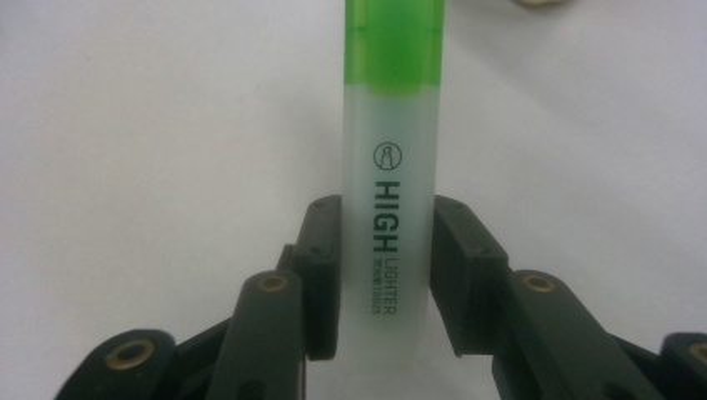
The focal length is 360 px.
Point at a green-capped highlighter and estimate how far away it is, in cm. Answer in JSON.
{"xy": [394, 27], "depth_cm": 7.8}
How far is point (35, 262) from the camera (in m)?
0.158
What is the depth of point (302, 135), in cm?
16.8
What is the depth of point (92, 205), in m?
0.164
